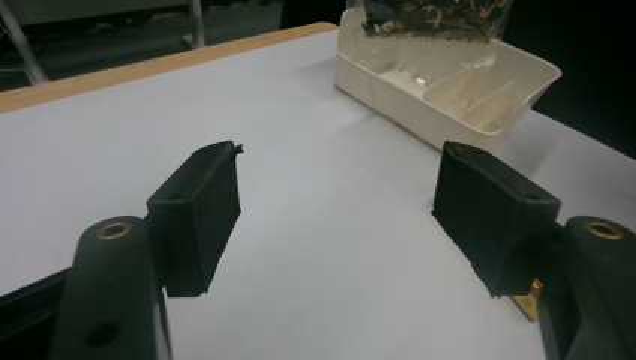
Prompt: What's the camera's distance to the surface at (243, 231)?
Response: From where the picture was taken, the surface at (243, 231) is about 10.3 inches away.

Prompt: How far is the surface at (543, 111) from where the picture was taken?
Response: The distance between the lens and the surface at (543, 111) is 21.0 inches.

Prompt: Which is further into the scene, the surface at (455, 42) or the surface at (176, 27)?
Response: Comparing the surface at (455, 42) with the surface at (176, 27), the object at greater depth is the surface at (176, 27).

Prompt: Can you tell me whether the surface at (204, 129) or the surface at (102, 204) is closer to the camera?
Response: Of the surface at (204, 129) and the surface at (102, 204), nearest the camera position is the surface at (102, 204).

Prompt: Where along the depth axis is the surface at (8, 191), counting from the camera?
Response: The surface at (8, 191) sits 10.0 inches from the camera.

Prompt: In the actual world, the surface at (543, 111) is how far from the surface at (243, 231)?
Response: The 3D distance between the surface at (543, 111) and the surface at (243, 231) comes to 21.0 inches.

